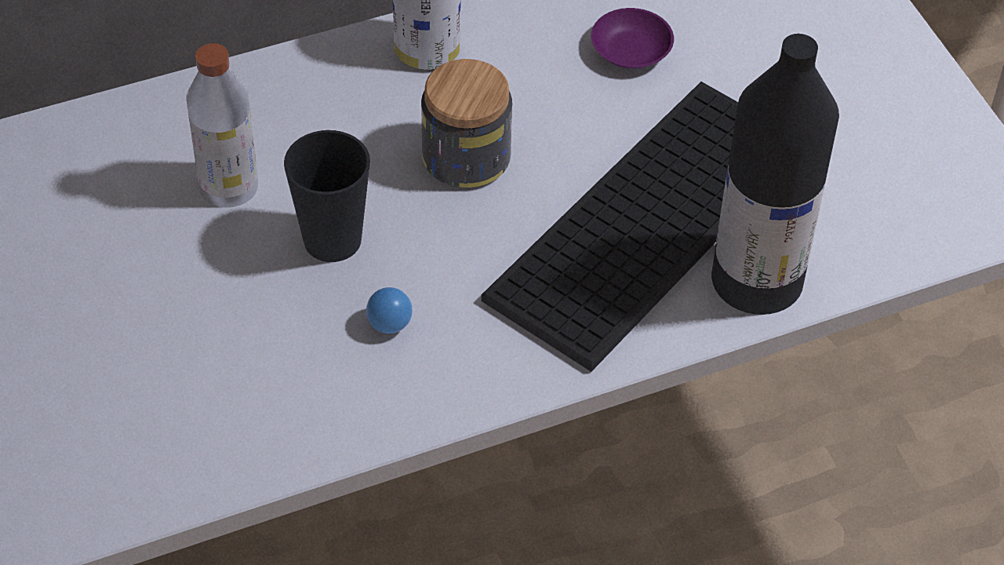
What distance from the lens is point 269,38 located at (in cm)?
238.0

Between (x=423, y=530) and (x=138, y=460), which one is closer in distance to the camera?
(x=138, y=460)

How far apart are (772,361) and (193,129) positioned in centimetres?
100.5

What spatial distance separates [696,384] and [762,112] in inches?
36.80

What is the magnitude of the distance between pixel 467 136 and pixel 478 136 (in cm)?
1.2

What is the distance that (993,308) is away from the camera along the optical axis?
2749 millimetres

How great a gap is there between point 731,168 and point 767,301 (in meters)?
0.158

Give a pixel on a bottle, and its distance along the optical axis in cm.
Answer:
[221, 130], 193.8 cm

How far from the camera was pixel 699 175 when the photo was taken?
2038 mm

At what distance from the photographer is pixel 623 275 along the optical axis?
6.424ft

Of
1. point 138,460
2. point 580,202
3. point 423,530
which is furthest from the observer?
point 423,530

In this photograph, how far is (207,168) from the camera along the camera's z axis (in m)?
1.984

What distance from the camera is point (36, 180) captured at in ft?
6.695

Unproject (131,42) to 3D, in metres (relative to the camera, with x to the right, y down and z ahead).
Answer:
(-0.410, -0.265, 2.302)

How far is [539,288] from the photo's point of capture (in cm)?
194.7

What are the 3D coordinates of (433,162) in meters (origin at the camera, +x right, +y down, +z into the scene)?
(-0.067, -0.117, 2.030)

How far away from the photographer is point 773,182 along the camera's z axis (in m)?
1.808

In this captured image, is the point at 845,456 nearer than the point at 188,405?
No
